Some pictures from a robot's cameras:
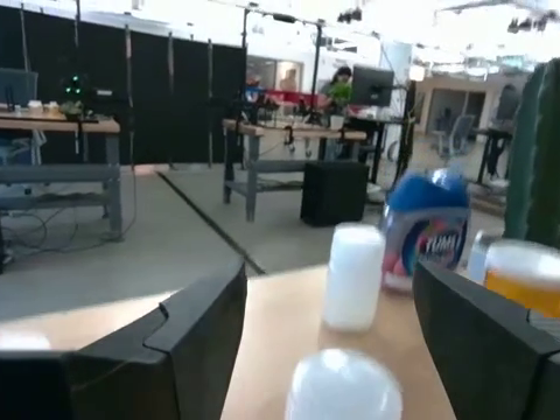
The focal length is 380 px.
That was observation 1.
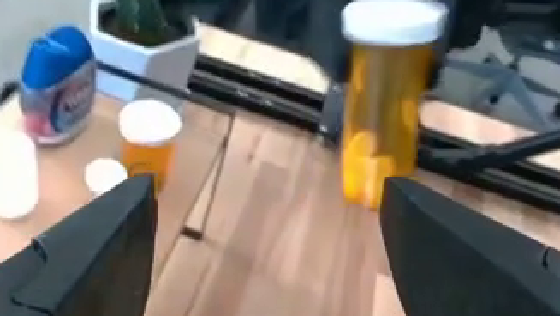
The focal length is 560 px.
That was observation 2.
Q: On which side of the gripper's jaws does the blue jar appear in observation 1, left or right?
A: right
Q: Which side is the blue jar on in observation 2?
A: left
